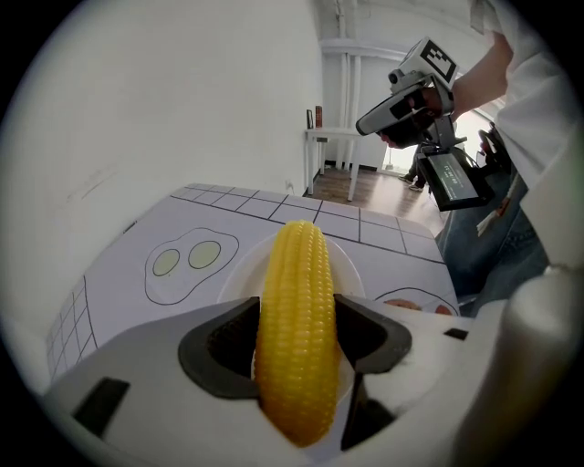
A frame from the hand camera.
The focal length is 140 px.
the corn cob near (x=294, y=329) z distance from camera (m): 0.060
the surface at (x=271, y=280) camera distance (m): 0.089
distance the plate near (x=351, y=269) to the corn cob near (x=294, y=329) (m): 0.084
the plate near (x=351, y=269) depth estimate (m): 0.122
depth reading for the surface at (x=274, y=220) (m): 0.206
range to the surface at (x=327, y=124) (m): 1.945
